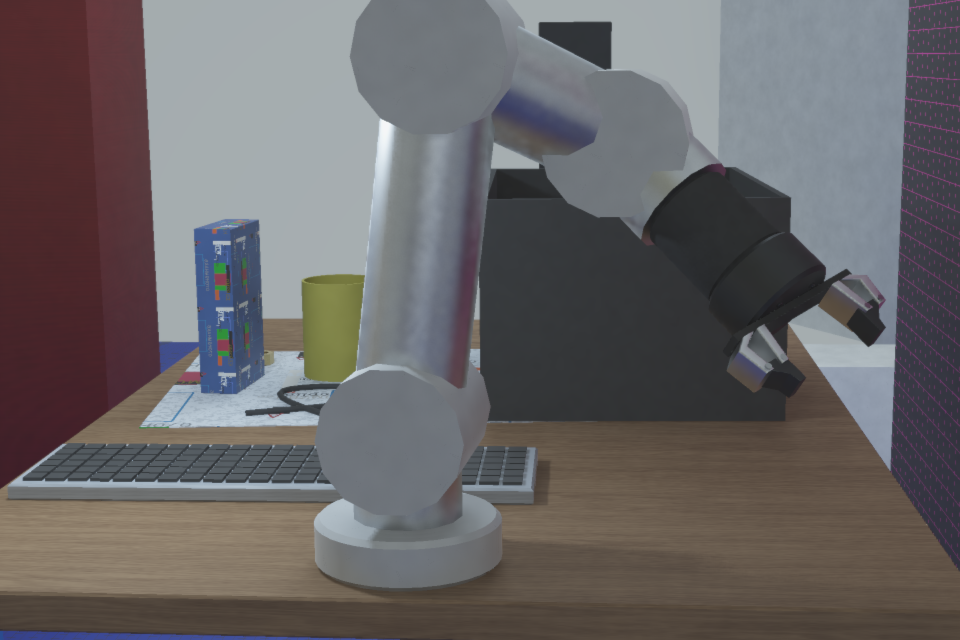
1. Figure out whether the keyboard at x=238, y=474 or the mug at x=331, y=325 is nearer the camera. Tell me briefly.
The keyboard, I think.
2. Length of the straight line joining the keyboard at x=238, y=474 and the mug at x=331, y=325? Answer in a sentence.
My estimate is 0.43 m.
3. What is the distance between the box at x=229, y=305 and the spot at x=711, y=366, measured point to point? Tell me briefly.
Looks like 0.51 m.
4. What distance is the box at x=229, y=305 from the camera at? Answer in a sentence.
I'd say 1.57 m.
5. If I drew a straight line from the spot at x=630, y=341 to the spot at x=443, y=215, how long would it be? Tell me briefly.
Best guess: 0.50 m.
